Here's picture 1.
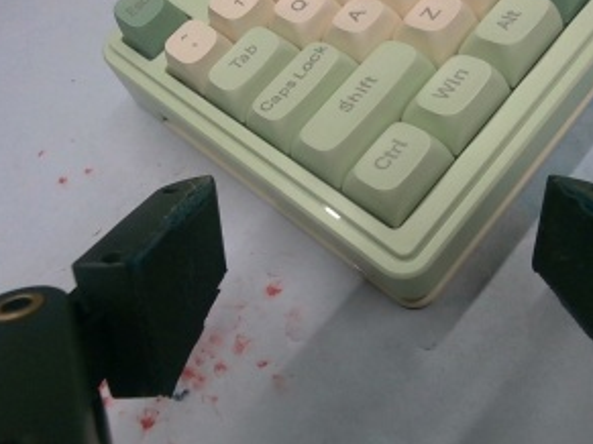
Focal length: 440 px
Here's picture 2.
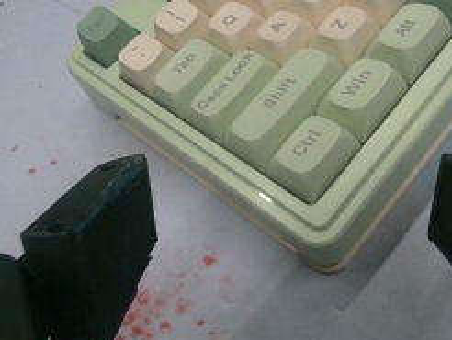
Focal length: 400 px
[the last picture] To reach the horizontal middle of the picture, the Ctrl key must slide left.
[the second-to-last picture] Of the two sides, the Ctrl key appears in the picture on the right.
